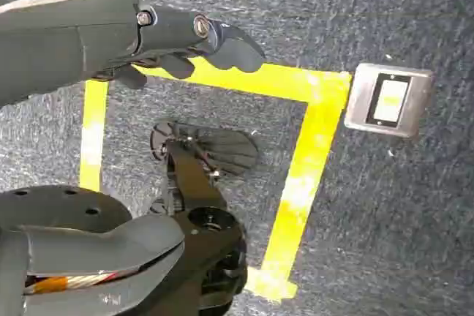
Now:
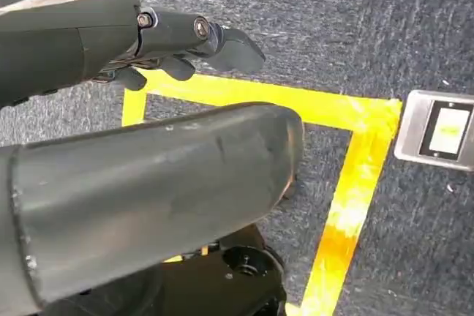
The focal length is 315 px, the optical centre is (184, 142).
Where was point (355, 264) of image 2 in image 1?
[309, 227]
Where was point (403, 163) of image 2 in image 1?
[351, 131]
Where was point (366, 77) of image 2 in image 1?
[320, 51]
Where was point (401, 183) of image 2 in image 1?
[350, 150]
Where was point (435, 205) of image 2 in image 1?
[378, 169]
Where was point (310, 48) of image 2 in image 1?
[269, 23]
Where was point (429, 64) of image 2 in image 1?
[375, 38]
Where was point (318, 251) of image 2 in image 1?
[276, 218]
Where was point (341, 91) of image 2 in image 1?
[297, 65]
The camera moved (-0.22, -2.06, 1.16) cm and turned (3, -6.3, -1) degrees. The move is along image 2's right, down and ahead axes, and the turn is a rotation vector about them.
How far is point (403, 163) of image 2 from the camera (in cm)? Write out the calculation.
Match in image 1: (351, 131)
Lens distortion: small
Without the rotation = (351, 131) rotated by (-3, 6.3, 1) degrees = (398, 151)
Shift in y = 151 − 163 = -12 px
Pixels from centre = 151 − 142 = 9 px
Depth = (focal length × move down − pixels from centre × move ahead) / shift = (315 × (-2.06) − 9 × 1.16) / (-12) = (-648.9 − 10.44) / (-12) = -659.34 / (-12) = 54.9 cm
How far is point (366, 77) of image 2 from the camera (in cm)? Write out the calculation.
Match in image 1: (320, 51)
Lens distortion: small
Without the rotation = (320, 51) rotated by (-3, 6.3, 1) degrees = (363, 67)
Shift in y = 67 − 77 = -10 px
Pixels from centre = 67 − 142 = -75 px
Depth = (focal length × move down − pixels from centre × move ahead) / shift = (315 × (-2.06) − (-75) × 1.16) / (-10) = (-648.9 − (-87)) / (-10) = -561.9 / (-10) = 56.2 cm
